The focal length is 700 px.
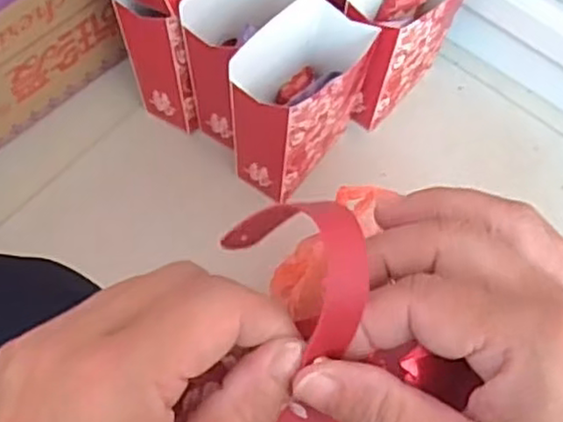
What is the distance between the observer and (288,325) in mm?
212

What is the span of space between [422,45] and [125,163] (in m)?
0.36

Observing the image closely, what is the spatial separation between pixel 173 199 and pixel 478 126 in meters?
0.40

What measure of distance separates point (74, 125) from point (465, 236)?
28.72 inches

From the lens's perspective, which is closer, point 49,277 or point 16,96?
point 49,277

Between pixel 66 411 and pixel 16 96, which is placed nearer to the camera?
pixel 66 411

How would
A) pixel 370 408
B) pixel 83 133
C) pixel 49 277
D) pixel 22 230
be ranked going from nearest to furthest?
pixel 370 408 → pixel 49 277 → pixel 22 230 → pixel 83 133

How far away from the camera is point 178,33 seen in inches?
28.13

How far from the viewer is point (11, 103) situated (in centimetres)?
80.1

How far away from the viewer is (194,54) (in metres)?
0.74

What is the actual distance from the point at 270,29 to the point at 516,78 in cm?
38.1

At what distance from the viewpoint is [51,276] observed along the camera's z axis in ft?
1.15

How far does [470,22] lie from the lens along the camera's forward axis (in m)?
0.88

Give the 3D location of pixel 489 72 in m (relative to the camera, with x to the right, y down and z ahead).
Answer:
(0.273, -0.182, 0.927)

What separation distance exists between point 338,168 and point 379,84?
4.31 inches

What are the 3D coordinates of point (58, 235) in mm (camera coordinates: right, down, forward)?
(-242, 26, 759)

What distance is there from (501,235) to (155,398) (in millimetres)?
122

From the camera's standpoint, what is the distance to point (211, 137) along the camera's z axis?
2.815 feet

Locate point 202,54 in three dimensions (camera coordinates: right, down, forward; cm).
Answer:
(-8.3, -16.4, 74.1)

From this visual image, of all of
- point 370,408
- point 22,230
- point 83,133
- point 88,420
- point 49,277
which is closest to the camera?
point 88,420

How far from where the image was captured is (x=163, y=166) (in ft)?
2.71

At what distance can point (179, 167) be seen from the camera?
0.83 m
